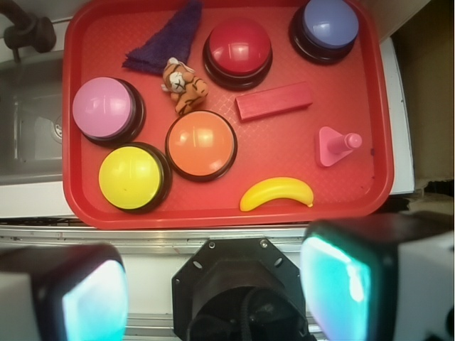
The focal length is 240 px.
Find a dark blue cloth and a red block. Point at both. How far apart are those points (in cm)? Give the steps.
Dark blue cloth: pixel (170, 35), depth ≈ 27.8 cm
Red block: pixel (274, 101), depth ≈ 28.1 cm
Difference in the image plane ≈ 14.9 cm
Depth difference = 28.1 - 27.8 = 0.3 cm
Total distance = √(difference in the image plane² + depth difference²) = √(14.9² + 0.3²) = 14.9 cm
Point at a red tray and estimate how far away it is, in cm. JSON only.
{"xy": [370, 107], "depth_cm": 29.4}
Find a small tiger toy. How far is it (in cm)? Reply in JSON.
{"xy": [183, 86], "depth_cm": 26.1}
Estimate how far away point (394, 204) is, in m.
0.297
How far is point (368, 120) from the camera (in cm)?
29.5
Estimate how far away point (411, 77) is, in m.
0.289
